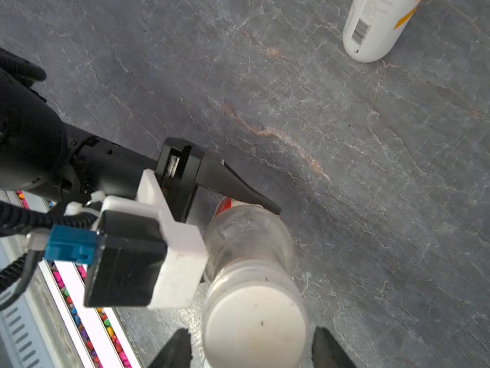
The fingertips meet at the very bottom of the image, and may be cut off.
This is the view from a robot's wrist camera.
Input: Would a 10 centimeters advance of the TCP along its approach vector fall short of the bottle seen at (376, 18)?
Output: Yes.
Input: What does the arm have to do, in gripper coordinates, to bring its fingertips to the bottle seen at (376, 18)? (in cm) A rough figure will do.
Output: It's 13 centimeters to the right, 14 centimeters up and 25 centimeters forward in the gripper's frame.
